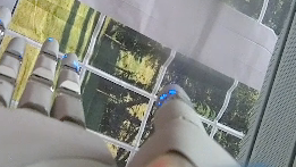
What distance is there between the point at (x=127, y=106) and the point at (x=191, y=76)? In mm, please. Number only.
177
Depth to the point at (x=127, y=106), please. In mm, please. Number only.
642
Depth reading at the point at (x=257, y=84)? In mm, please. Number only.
792
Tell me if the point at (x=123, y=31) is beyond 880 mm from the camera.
Nope.
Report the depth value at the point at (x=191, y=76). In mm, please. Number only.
702
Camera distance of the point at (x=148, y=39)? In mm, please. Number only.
633
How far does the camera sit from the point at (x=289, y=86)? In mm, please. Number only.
1536
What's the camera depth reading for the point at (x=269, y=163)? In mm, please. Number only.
1527
